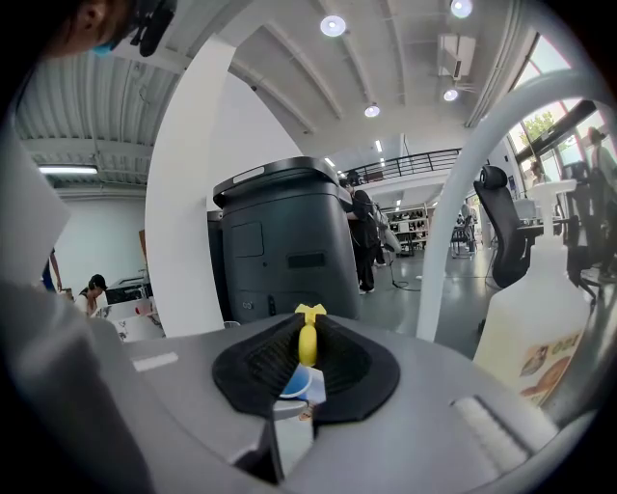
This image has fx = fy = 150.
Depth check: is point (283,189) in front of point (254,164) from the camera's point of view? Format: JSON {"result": true}
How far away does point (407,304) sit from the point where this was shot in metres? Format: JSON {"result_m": 1.376}
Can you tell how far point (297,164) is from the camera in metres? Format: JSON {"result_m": 0.403}
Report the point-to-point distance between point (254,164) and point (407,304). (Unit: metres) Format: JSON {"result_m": 2.596}
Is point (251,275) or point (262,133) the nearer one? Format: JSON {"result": "point (251,275)"}
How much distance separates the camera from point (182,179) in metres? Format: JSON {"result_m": 0.428}
